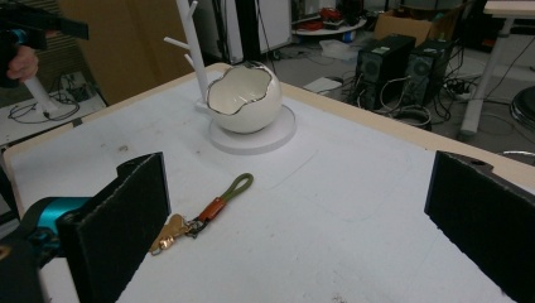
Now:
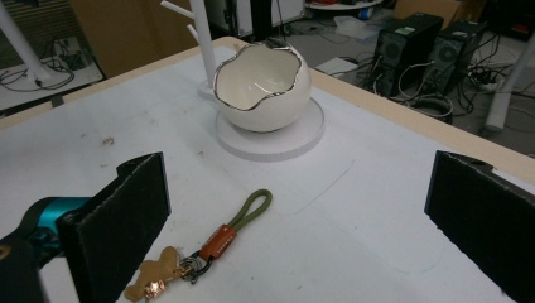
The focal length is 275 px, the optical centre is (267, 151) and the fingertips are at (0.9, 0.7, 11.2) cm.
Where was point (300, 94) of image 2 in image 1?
[273, 101]
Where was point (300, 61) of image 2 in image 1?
[271, 76]
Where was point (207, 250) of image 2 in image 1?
[204, 214]
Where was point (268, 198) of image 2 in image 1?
[250, 179]
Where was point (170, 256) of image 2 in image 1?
[177, 220]
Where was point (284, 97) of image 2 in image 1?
[260, 103]
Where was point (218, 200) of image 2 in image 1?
[212, 183]
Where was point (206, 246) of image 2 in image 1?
[203, 212]
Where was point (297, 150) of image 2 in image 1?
[273, 145]
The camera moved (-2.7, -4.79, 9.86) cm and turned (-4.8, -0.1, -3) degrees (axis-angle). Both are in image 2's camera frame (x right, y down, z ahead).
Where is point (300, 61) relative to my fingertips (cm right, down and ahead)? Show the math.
In image 1: (271, 76)
Lens distortion: small
Corrected for the turn = (271, 76) rotated by (4.8, 0.1, 3) degrees = (276, 51)
Parallax in x = 276 − 300 = -24 px
Pixels from centre = 276 − 267 = 9 px
Depth = (focal length × move right − pixels from centre × move ahead) / parallax = (275 × (-2.7) − 9 × 9.86) / (-24) = (-742.5 − 88.74) / (-24) = -831.24 / (-24) = 34.6 cm
Right of the camera = (x − centre x) × depth / focal length = (300 − 267) × 34.6 / 275 = 4.2 cm
Down from the camera = (y − centre y) × depth / focal length = (61 − 151) × 34.6 / 275 = -11.3 cm
Offset = (right, down, depth) − fingertips = (4.2, -11.3, 34.6) − (0.9, 0.7, 11.2) = (3.3, -12.0, 23.4) cm
Between the fingers? no
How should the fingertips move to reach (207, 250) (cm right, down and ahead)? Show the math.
In image 1: (204, 214)
Lens distortion: small
Corrected for the turn = (204, 214) rotated by (4.8, 0.1, 3) degrees = (203, 187)
Parallax in y = 187 − 250 = -63 px
Pixels from centre = 187 − 151 = 36 px
Depth = (focal length × move down − pixels from centre × move ahead) / parallax = (275 × (-4.79) − 36 × 9.86) / (-63) = (-1317.25 − 354.96) / (-63) = -1672.21 / (-63) = 26.5 cm
Right of the camera = (x − centre x) × depth / focal length = (207 − 267) × 26.5 / 275 = -5.8 cm
Down from the camera = (y − centre y) × depth / focal length = (250 − 151) × 26.5 / 275 = 9.5 cm
Offset = (right, down, depth) − fingertips = (-5.8, 9.5, 26.5) − (0.9, 0.7, 11.2) = (-6.7, 8.8, 15.3) cm
Between the fingers? no
